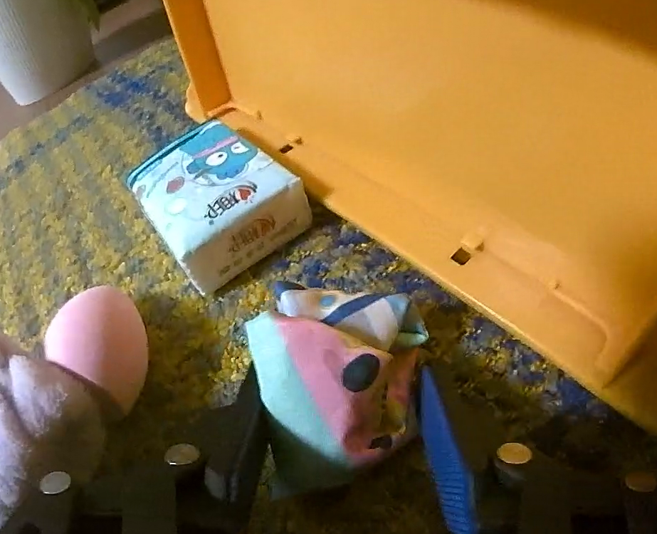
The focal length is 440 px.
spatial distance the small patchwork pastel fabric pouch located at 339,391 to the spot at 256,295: 0.069 m
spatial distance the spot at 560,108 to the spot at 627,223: 0.031 m
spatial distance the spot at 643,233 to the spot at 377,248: 0.096 m
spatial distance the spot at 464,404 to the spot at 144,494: 0.070 m
